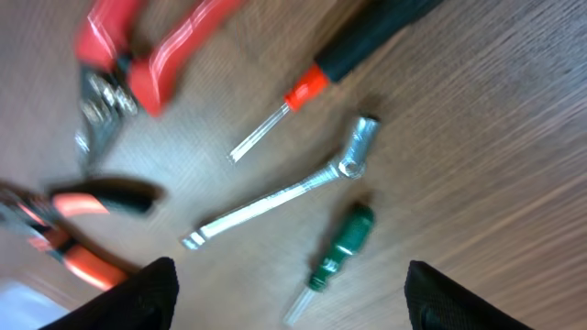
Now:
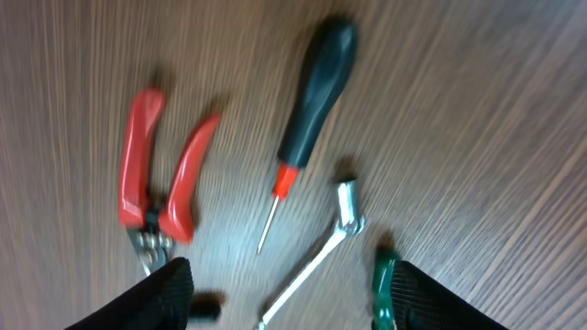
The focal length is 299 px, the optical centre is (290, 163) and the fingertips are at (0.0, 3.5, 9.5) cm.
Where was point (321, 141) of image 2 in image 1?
[363, 67]
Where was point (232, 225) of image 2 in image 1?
[215, 118]
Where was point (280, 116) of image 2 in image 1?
[335, 15]
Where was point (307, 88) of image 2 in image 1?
out of view
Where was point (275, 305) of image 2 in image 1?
[220, 223]
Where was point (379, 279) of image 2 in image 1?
[343, 234]
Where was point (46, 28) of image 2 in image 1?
out of view
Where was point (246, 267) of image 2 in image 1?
[207, 171]
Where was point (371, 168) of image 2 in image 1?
[396, 118]
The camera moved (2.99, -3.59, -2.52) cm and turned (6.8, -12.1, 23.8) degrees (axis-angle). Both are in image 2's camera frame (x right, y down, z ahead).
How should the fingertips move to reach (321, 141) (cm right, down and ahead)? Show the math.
Same point in image 1: (363, 67)
Lens distortion: small
With the camera's turn undone = (363, 67) rotated by (-6.8, 12.1, -23.8) degrees = (388, 65)
Disparity in y = 65 - 141 = -76 px
Pixels from centre = 65 - 163 = -98 px
Depth = (focal length · move down - pixels from centre · move ahead) / disparity = (299 · (-3.59) - (-98) · (-2.52)) / (-76) = (-1073.41 - 246.96) / (-76) = -1320.37 / (-76) = 17.4 cm
Right of the camera = (x - centre x) · depth / focal length = (321 - 290) · 17.4 / 299 = 1.8 cm
Down from the camera = (y - centre y) · depth / focal length = (141 - 163) · 17.4 / 299 = -1.3 cm
From the fingertips = (right, down, depth) - fingertips = (1.8, -1.3, 17.4) - (0.0, 3.5, 9.5) = (1.8, -4.8, 7.9) cm
Is that point where the fingertips would close? no
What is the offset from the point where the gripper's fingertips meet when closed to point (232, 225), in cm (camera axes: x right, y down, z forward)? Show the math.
Same point in image 1: (215, 118)
Lens distortion: small
With the camera's turn undone = (215, 118) rotated by (-6.8, 12.1, -23.8) degrees = (274, 174)
Disparity in y = 174 - 225 = -51 px
Pixels from centre = 174 - 163 = 11 px
Depth = (focal length · move down - pixels from centre · move ahead) / disparity = (299 · (-3.59) - 11 · (-2.52)) / (-51) = (-1073.41 - (-27.72)) / (-51) = -1045.69 / (-51) = 20.5 cm
Right of the camera = (x - centre x) · depth / focal length = (232 - 290) · 20.5 / 299 = -4.0 cm
Down from the camera = (y - centre y) · depth / focal length = (225 - 163) · 20.5 / 299 = 4.3 cm
From the fingertips = (right, down, depth) - fingertips = (-4.0, 4.3, 20.5) - (0.0, 3.5, 9.5) = (-4.0, 0.8, 11.0) cm
Is that point where the fingertips would close? no
